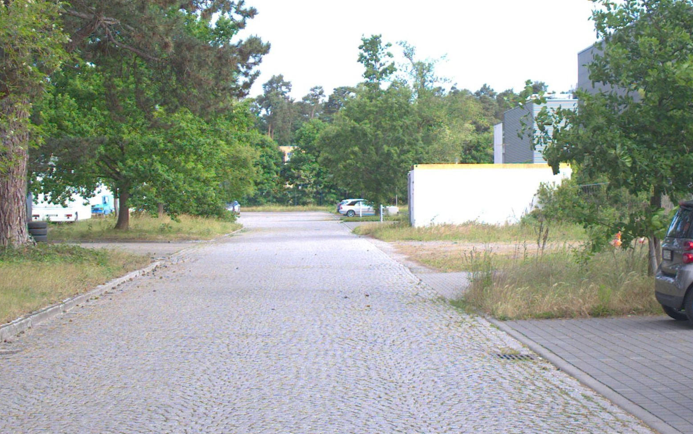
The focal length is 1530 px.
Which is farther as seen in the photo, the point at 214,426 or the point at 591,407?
the point at 591,407

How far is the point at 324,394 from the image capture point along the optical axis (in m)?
12.3

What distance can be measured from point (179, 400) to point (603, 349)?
6264 millimetres

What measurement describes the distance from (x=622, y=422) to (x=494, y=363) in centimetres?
373

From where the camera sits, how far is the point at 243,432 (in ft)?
33.7

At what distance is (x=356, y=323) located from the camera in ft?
63.7

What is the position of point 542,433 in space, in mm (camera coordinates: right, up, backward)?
(1337, -1461, -10425)

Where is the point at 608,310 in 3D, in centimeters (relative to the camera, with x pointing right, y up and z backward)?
(348, -123, -2039)

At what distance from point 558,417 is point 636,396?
1.71 m

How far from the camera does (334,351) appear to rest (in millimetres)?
15901

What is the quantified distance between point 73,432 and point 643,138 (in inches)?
552

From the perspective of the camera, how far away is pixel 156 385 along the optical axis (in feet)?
42.2

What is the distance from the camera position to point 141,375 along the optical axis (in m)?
13.7

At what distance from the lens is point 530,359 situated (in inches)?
638

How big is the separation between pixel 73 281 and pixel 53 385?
12330 mm

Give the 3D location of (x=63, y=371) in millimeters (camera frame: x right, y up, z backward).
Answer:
(-2634, -1427, -14173)

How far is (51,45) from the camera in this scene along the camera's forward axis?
913 inches

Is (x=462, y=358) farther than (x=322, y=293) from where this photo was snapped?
No

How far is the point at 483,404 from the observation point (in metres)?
11.9

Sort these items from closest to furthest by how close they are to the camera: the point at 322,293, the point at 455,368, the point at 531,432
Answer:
1. the point at 531,432
2. the point at 455,368
3. the point at 322,293

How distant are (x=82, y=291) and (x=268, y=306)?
3.43m

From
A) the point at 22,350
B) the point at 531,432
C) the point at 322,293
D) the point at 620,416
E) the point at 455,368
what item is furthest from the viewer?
the point at 322,293

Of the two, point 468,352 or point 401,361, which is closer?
point 401,361
